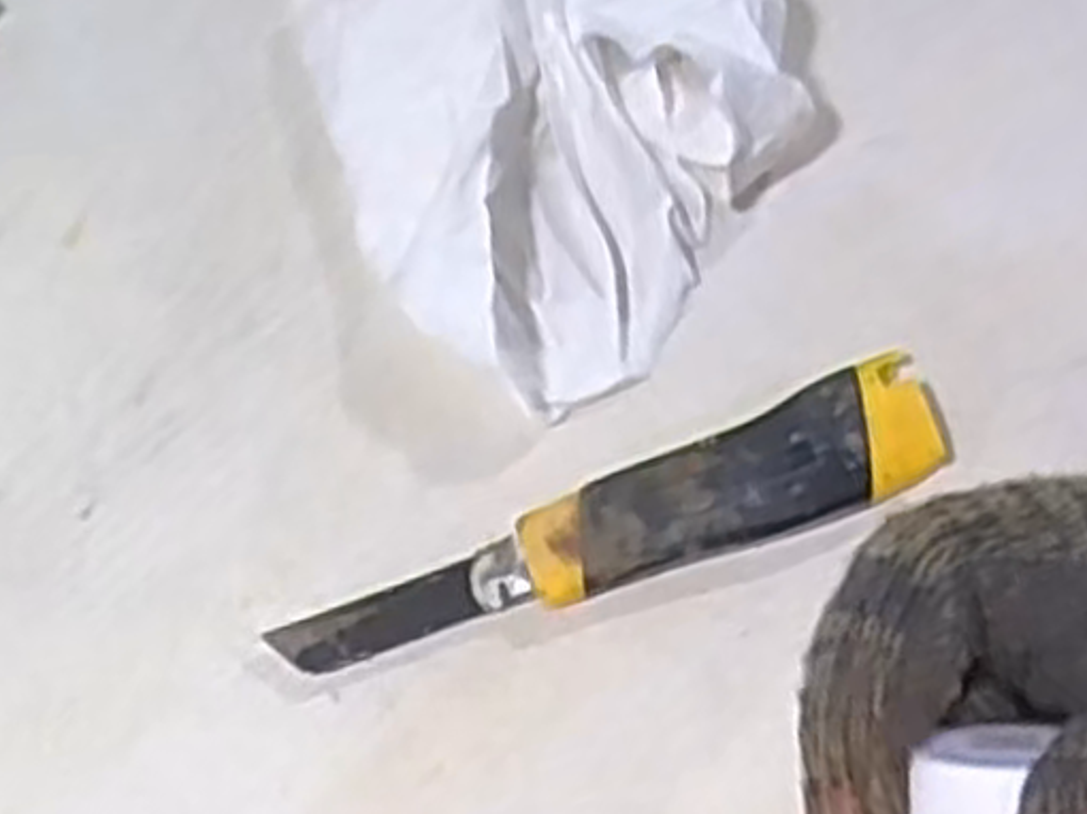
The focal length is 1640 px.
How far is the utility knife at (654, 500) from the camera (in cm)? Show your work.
Edge pixels: (306, 677), (935, 396)
Real size parallel to the image plane ~ 19.9 cm
Apparent size = sqrt((935 - 306)**2 + (677 - 396)**2) = 689 px
Depth = focal length * real size / apparent size = 1640 * 19.9 / 689 = 47.4 cm
